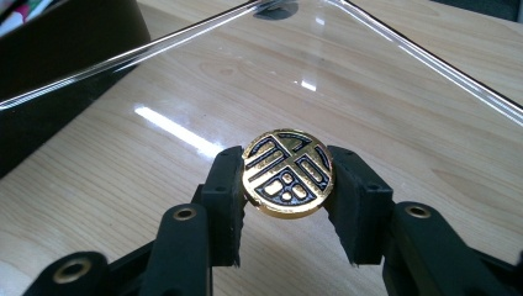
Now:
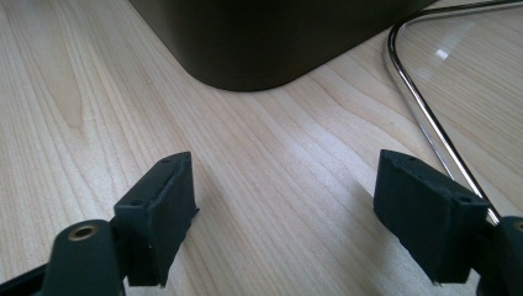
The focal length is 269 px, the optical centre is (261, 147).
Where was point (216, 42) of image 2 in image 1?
out of view
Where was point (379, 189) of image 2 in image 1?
on the gripper
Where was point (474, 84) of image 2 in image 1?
[89, 198]
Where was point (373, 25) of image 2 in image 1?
out of view
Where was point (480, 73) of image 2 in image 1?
[97, 183]
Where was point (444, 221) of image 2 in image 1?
on the gripper
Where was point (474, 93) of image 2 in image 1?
[85, 209]
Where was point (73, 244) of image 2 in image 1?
on the gripper
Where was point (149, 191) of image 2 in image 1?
on the gripper
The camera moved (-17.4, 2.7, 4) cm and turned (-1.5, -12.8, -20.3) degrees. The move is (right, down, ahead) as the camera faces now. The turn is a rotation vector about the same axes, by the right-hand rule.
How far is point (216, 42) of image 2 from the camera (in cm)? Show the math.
Match in image 1: out of view, so can't triangulate
Depth ≈ 10.8 cm
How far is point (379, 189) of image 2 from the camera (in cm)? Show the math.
Match in image 1: it moves with the camera, so can't triangulate
Depth ≈ 8.5 cm
